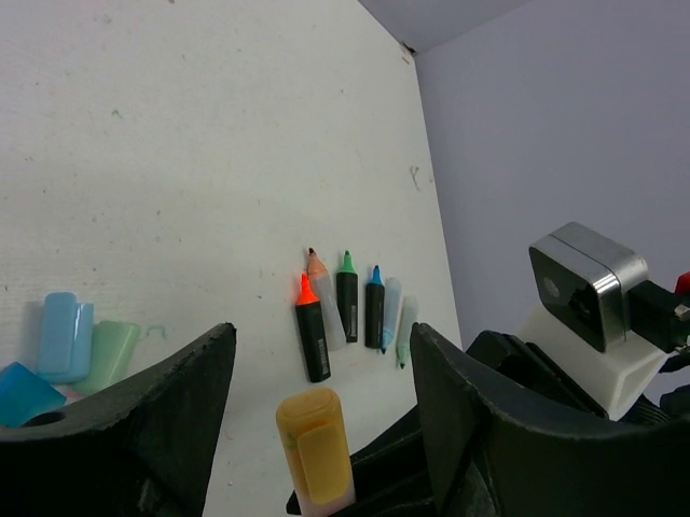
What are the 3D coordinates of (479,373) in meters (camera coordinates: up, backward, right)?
(-0.026, -0.097, 0.030)

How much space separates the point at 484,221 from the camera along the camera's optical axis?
758 millimetres

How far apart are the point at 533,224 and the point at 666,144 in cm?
21.6

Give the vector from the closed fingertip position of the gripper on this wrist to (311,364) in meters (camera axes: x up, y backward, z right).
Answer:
(-0.069, -0.234, -0.029)

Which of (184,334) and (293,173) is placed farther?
(293,173)

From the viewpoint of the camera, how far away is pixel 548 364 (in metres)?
0.185

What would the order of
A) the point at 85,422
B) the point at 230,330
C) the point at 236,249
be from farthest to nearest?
1. the point at 236,249
2. the point at 230,330
3. the point at 85,422

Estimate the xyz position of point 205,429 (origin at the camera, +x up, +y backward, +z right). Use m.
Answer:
(-0.045, -0.111, -0.039)

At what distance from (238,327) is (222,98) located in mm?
196

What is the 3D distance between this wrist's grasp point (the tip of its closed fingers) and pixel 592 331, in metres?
0.105

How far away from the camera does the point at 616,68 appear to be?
0.657 meters

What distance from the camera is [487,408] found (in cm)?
7.6

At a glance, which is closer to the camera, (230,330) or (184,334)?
(230,330)

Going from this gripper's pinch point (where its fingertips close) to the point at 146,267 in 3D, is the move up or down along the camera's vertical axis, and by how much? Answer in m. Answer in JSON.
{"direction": "up", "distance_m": 0.021}

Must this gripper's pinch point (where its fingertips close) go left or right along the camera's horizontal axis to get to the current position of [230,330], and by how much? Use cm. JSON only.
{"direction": "left", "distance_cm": 3.2}

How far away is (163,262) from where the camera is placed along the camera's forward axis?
0.285m

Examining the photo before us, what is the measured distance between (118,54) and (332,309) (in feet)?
0.876

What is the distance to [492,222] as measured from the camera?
751 mm

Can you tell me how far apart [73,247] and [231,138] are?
16.4 centimetres

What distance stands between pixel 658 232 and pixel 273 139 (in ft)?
1.889

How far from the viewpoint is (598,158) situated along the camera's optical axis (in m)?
0.664

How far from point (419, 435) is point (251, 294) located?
0.669 ft

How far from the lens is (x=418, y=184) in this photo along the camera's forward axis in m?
0.692

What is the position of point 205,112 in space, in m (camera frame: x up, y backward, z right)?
(0.122, -0.340, -0.119)

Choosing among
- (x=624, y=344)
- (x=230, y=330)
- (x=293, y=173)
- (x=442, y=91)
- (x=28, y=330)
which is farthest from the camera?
(x=442, y=91)

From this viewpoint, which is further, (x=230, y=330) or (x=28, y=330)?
(x=28, y=330)

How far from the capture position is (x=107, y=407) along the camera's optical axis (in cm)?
7.6
